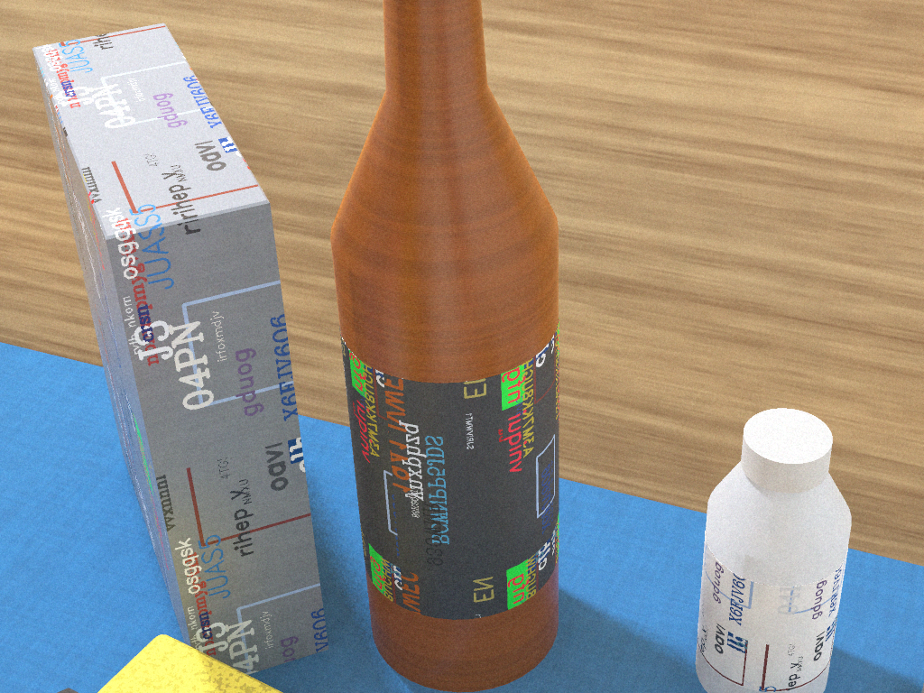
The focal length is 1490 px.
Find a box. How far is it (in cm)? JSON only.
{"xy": [189, 340], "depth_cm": 49.1}
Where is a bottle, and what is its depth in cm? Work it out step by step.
Pixel: (773, 561)
Opposite edges: (704, 547), (846, 558)
Span in the image = √((846 - 704)² + (558 - 547)²) = 142 px
Physical span ≈ 4.9 cm
Depth = focal length × physical span / span in the image = 1490 × 4.9 / 142 = 51.4 cm
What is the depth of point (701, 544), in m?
0.636
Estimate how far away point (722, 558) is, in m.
0.526
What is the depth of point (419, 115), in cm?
45.5
